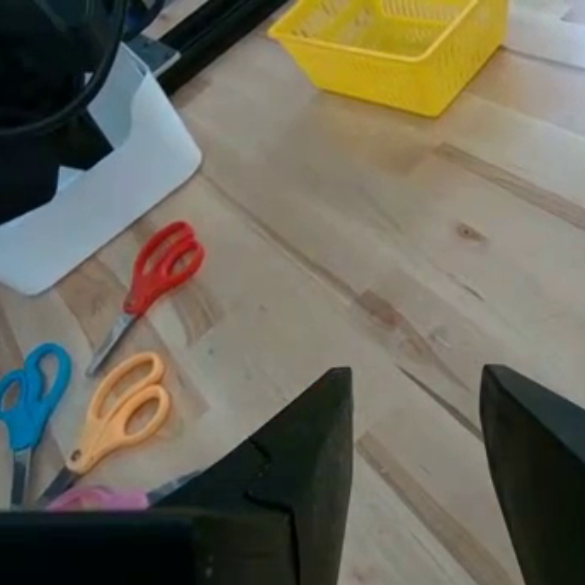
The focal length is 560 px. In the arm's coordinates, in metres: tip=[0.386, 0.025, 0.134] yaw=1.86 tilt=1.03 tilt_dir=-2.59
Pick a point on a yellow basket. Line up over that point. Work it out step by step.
Yellow basket: at (408, 62)
Going straight down, the gripper lands at: (546, 544)
Gap right in the picture ≈ -0.026 m
Gap up in the picture ≈ 0.266 m
Picture right, in the arm's axes = (cos(yaw), sin(yaw)) = (cos(1.86), sin(1.86)) = (-0.285, 0.958)
Picture up, in the arm's axes = (-sin(yaw), cos(yaw)) = (-0.958, -0.285)
Move = gap right × picture right + gap up × picture up = -0.026 × (-0.285, 0.958) + 0.266 × (-0.958, -0.285) = (-0.247, -0.101) m
Target = tip + move = (0.386, 0.025) + (-0.247, -0.101) = (0.139, -0.076) m
Length of the move = √((-0.247)² + (-0.101)²) = 0.267 m
Already lined up (within 0.02 m)? 0.267 ≥ 0.02, so no
